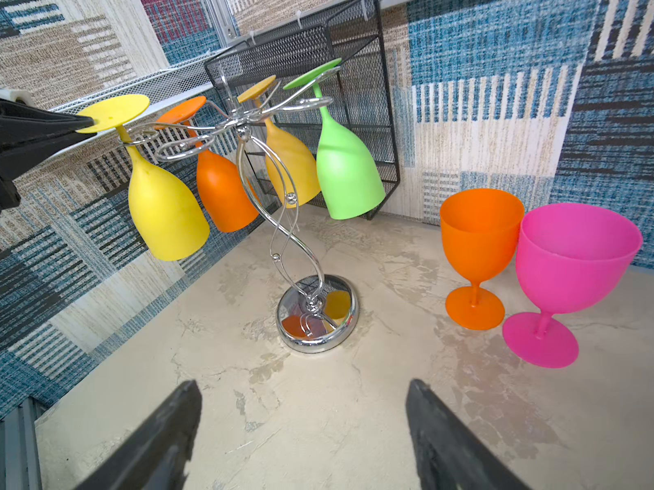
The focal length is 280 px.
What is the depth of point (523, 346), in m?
0.355
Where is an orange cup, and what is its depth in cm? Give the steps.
Pixel: (481, 215)
Edge pixels: (459, 324), (486, 188)
Span in pixels = √((486 - 459)² + (324 - 188)²) = 139 px
Real span ≈ 18.6 cm
Depth = focal length × real span / span in pixels = 280 × 18.6 / 139 = 37.5 cm
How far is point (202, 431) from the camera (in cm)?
39.7
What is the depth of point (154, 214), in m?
0.327
